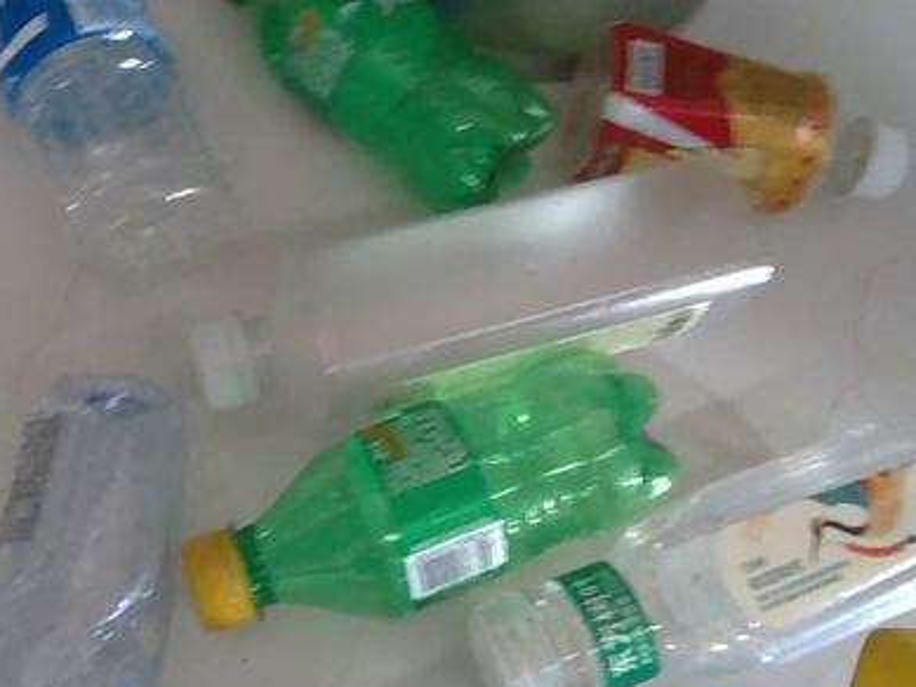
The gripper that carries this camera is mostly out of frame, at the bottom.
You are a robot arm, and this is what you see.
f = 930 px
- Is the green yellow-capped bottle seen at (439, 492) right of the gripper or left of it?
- Right.
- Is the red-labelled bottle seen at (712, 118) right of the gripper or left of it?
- Right.
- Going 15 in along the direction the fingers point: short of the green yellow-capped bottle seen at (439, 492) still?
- No.
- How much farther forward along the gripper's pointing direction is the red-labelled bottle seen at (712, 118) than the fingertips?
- 279 mm.
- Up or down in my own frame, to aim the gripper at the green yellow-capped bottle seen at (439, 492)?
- Down.
